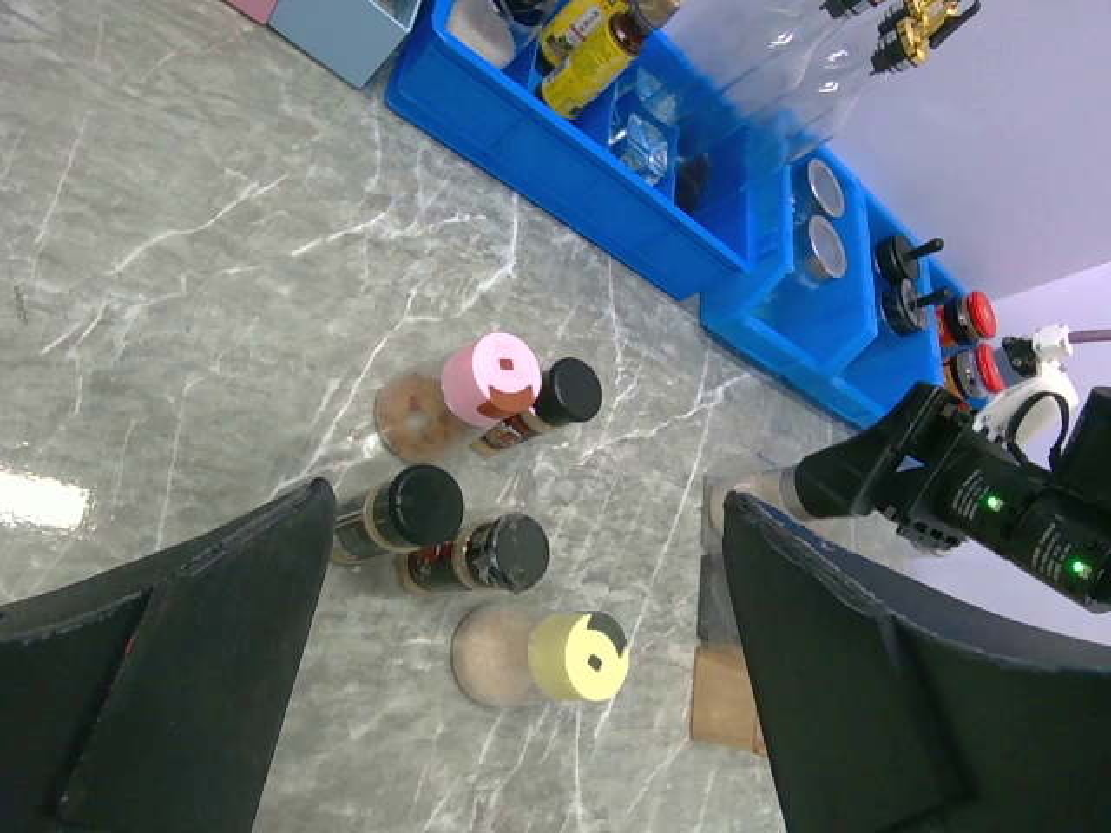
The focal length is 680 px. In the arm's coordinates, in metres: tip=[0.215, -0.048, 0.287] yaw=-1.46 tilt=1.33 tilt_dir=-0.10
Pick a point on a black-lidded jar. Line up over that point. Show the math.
Black-lidded jar: pixel (414, 511)
Spot straight below the gripper: (201, 599)
Error right in the image ~ 0.063 m
Error up in the image ~ 0.038 m
Image right, in the arm's axes = (cos(yaw), sin(yaw)) = (cos(-1.46), sin(-1.46)) = (0.111, -0.994)
Image up, in the arm's axes = (-sin(yaw), cos(yaw)) = (0.994, 0.111)
Move = error right * image right + error up * image up = 0.063 * (0.111, -0.994) + 0.038 * (0.994, 0.111) = (0.045, -0.058) m
Target = tip + move = (0.215, -0.048) + (0.045, -0.058) = (0.260, -0.106) m
Distance to move = sqrt(0.045**2 + (-0.058)**2) = 0.073 m
Lined up to begin with (within 0.02 m)? 0.073 >= 0.02, so no
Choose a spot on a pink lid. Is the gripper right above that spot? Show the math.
Pink lid: pixel (492, 380)
Spot straight below the gripper: (201, 599)
Error right in the image ~ 0.099 m
Error up in the image ~ 0.116 m
Image right, in the arm's axes = (cos(yaw), sin(yaw)) = (cos(-1.46), sin(-1.46)) = (0.111, -0.994)
Image up, in the arm's axes = (-sin(yaw), cos(yaw)) = (0.994, 0.111)
Move = error right * image right + error up * image up = 0.099 * (0.111, -0.994) + 0.116 * (0.994, 0.111) = (0.126, -0.086) m
Target = tip + move = (0.215, -0.048) + (0.126, -0.086) = (0.341, -0.134) m
Distance to move = sqrt(0.126**2 + (-0.086)**2) = 0.153 m
Lined up (within 0.02 m)? 0.153 >= 0.02, so no
